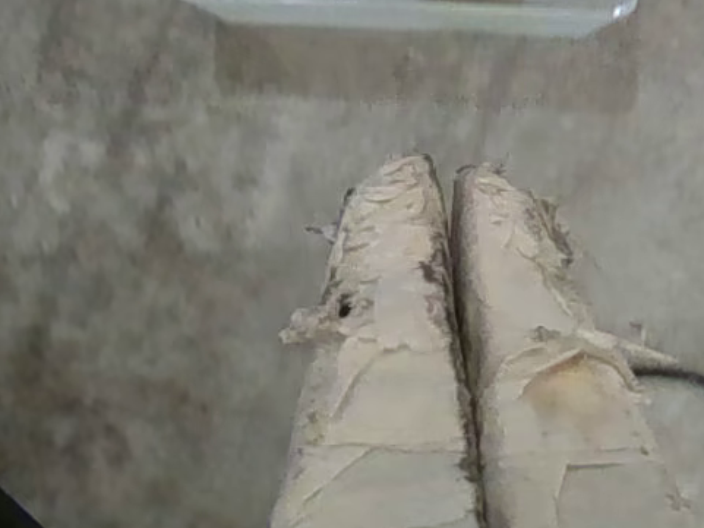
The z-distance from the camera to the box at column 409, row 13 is 21.8 inches.
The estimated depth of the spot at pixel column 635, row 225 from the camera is 23.3 inches.
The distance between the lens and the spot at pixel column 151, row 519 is 23.8 inches.
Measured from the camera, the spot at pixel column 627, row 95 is 23.4 inches away.
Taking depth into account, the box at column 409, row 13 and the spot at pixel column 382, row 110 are 2.8 inches apart.
